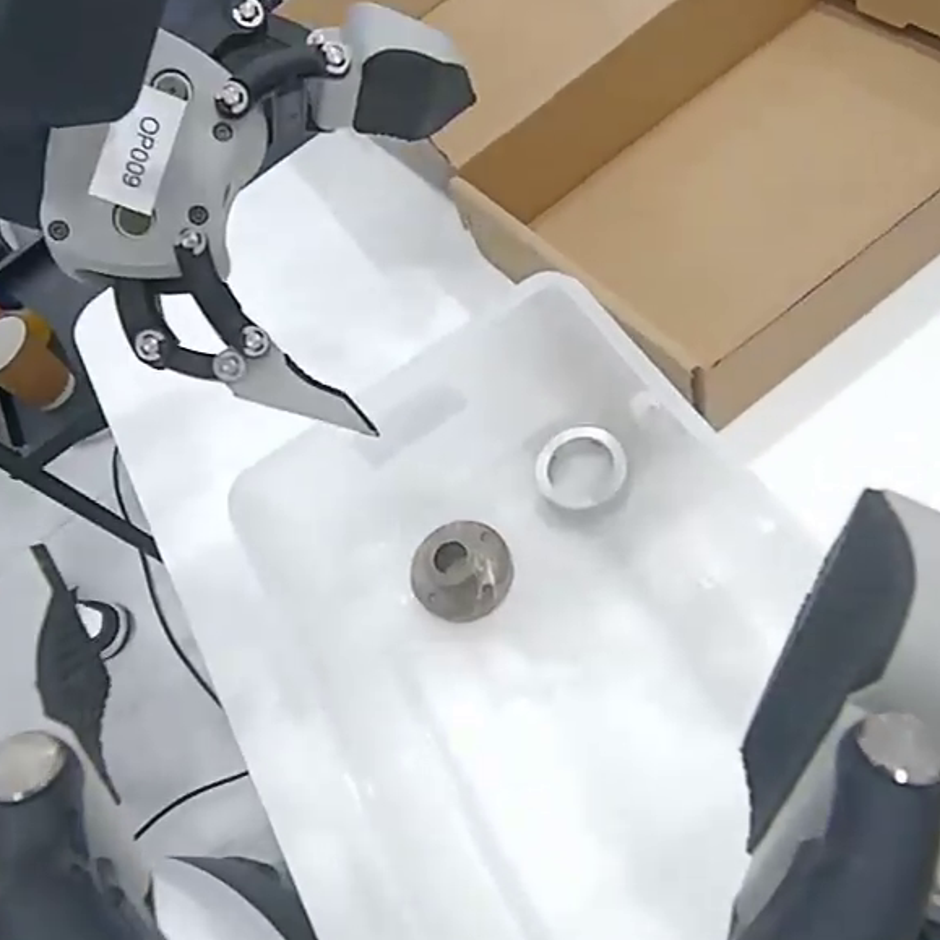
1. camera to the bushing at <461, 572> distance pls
40.6 centimetres
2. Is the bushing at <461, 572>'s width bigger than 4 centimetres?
Yes
